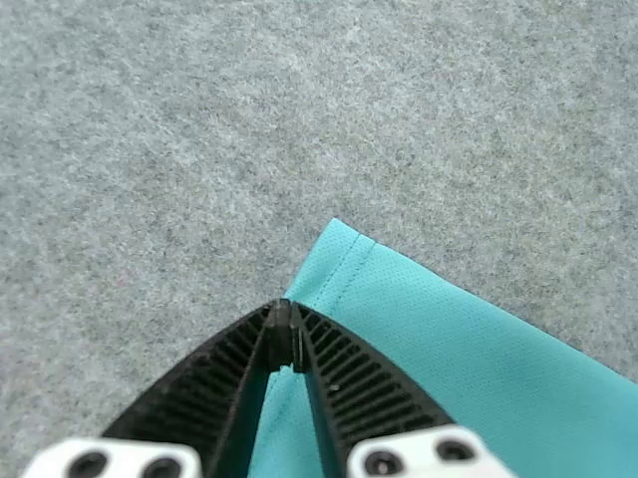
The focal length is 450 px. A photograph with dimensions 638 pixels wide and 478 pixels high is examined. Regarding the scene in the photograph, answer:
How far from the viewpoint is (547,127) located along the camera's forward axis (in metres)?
0.20

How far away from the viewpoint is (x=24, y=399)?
146 millimetres

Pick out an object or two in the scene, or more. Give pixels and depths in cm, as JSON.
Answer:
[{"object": "teal shirt", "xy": [429, 330], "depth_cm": 15.8}]

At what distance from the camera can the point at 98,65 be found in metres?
0.18

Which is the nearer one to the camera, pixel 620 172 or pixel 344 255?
pixel 344 255

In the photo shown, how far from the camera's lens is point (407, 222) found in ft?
0.58

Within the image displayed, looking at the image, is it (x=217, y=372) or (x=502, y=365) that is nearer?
(x=217, y=372)

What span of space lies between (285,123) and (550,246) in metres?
0.12

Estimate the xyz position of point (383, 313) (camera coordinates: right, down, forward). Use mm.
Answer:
(26, 28, 158)

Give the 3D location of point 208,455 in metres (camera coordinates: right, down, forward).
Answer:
(-0.017, 0.038, 0.078)

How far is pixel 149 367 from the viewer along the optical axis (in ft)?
0.50

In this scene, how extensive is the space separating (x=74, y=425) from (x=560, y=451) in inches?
6.30

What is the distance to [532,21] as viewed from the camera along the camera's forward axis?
211mm

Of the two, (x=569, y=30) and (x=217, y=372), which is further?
(x=569, y=30)

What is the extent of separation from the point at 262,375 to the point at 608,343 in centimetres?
14.2

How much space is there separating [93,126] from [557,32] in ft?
0.68

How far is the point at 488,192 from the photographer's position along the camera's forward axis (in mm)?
186

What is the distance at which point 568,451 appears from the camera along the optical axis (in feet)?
0.50
